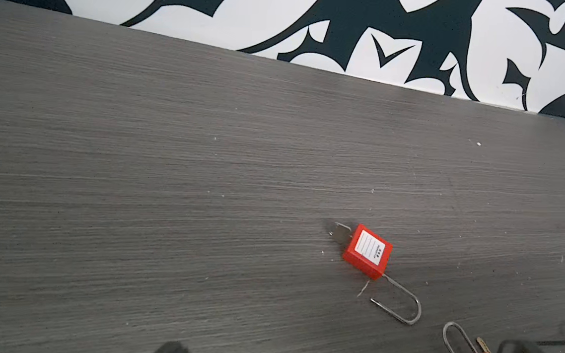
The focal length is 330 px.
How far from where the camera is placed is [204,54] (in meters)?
0.489

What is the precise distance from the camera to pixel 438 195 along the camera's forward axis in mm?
450

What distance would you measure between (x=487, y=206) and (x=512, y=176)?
0.109 metres

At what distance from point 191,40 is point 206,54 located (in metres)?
0.047

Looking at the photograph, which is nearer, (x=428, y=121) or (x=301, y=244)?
(x=301, y=244)

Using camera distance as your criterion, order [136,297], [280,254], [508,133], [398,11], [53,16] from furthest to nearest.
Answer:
[508,133] → [398,11] → [53,16] → [280,254] → [136,297]

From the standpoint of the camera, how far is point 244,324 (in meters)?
0.311

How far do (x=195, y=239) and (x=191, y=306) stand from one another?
5.9 centimetres

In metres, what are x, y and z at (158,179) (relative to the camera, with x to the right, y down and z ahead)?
(-0.122, 0.002, 0.372)

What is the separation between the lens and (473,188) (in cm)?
47.5

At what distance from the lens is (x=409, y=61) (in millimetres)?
566

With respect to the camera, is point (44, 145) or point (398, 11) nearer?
point (44, 145)

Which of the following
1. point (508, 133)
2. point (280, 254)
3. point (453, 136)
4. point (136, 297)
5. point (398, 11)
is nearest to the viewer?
point (136, 297)

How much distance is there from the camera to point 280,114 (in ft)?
1.517

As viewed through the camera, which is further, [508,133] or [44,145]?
[508,133]

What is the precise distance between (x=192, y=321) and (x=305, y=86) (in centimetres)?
33.6

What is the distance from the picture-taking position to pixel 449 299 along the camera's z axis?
0.364m

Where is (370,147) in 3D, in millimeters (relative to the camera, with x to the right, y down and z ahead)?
(131, -40, 471)

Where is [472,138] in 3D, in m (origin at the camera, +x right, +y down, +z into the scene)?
(0.343, -0.065, 0.546)

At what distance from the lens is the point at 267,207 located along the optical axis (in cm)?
38.1

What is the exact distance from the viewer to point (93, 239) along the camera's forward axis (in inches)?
12.88

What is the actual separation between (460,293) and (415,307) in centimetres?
7.0

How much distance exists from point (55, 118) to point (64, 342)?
0.210 meters
